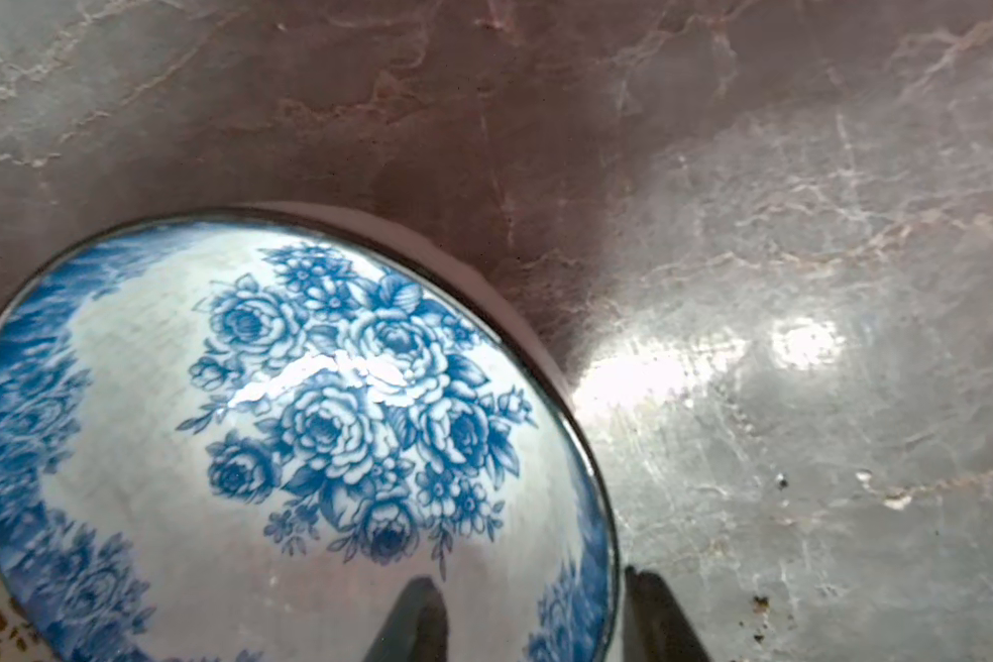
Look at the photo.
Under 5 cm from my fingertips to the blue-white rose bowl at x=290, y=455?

No.

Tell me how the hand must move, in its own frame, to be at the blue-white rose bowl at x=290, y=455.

Left by 5.9 cm, down by 3.5 cm, forward by 6.5 cm.

